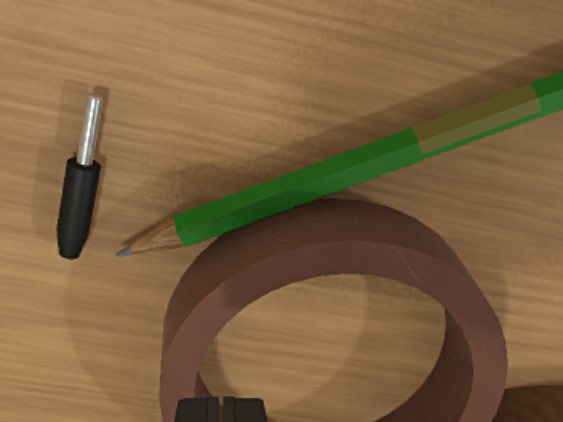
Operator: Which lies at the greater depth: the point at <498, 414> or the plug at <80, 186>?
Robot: The point at <498, 414>
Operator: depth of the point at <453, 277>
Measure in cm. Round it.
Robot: 18 cm
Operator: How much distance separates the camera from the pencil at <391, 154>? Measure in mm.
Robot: 181 mm
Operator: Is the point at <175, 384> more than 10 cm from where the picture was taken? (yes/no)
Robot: Yes
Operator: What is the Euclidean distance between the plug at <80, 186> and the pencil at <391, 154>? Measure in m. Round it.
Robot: 0.08 m
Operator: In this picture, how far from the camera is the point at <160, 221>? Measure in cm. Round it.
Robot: 19 cm
